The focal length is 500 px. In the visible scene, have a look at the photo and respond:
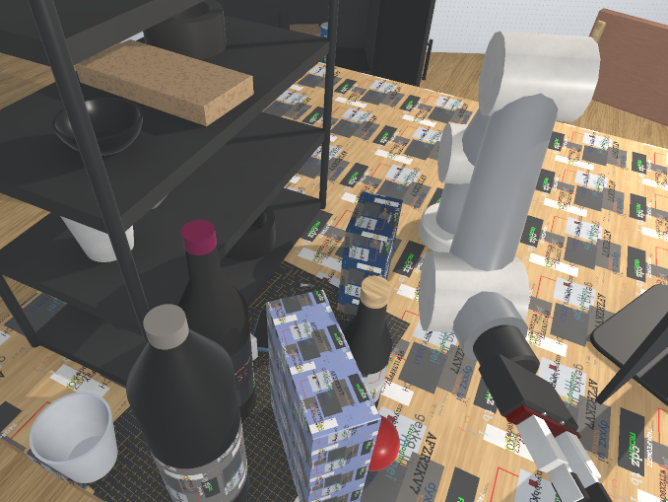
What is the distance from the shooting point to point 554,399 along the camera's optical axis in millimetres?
489

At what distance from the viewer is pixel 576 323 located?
78.8 cm

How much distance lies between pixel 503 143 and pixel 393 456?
1.238ft

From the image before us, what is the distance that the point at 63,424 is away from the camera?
0.57 m

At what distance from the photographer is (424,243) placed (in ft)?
2.94

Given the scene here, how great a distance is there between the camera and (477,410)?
66.8cm

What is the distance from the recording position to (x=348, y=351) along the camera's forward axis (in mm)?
470

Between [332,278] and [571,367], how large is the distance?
0.38m

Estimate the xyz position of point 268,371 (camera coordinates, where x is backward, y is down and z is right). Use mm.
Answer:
(-690, 168, -92)

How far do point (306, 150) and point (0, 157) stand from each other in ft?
1.41

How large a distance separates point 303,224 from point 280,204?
0.07m

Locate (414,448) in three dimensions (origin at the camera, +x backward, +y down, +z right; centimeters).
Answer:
(-62.4, 24.8, 10.1)

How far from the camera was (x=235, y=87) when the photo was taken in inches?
22.11

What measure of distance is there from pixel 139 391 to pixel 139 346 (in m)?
0.33

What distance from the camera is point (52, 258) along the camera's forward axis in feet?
1.94

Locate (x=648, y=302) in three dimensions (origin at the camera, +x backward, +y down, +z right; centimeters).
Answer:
(-81.8, 8.4, 51.3)

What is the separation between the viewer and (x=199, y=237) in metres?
0.44
